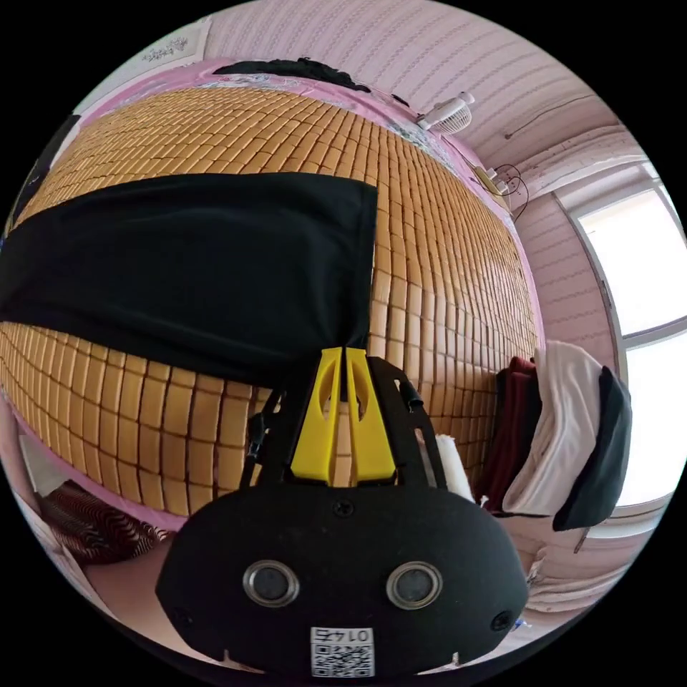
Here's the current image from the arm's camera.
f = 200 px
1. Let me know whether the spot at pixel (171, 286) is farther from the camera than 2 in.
yes
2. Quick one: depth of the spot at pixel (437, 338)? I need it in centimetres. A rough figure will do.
Around 25 cm.
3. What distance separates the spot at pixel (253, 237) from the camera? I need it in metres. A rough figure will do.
The camera is 0.16 m from the spot at pixel (253, 237).
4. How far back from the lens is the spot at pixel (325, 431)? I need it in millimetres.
The spot at pixel (325, 431) sits about 71 mm away.
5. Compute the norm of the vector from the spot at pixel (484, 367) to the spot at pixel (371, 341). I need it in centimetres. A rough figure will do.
24 cm
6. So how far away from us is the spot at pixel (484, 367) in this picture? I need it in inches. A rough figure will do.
Its depth is about 12 in.
